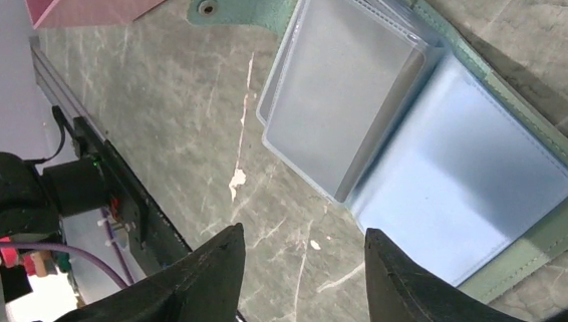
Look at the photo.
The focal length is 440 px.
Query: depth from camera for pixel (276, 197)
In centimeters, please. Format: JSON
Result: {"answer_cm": 27.9}
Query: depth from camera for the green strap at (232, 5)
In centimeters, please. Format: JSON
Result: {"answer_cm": 21.8}
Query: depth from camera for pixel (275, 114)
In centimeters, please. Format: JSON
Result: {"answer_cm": 21.9}
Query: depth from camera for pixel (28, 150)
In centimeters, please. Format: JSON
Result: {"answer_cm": 79.0}
